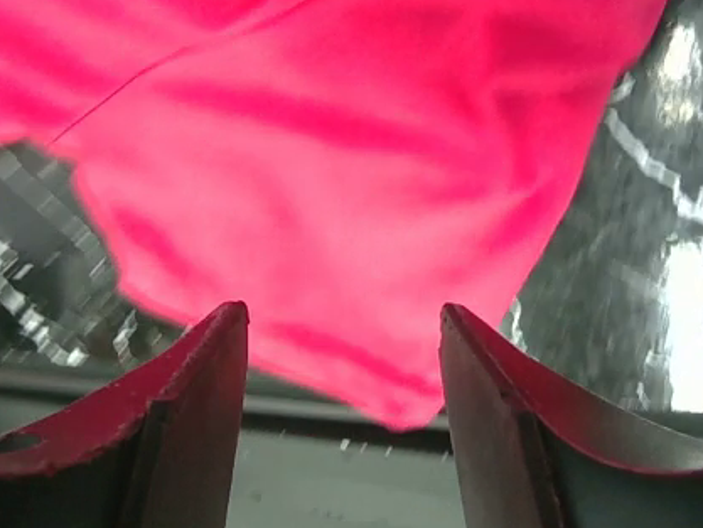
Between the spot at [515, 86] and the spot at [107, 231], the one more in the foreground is the spot at [515, 86].
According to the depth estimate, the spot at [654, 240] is 7.4 inches from the camera.
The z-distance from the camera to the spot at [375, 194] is 8.1 inches.
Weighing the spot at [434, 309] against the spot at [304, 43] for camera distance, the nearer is the spot at [304, 43].
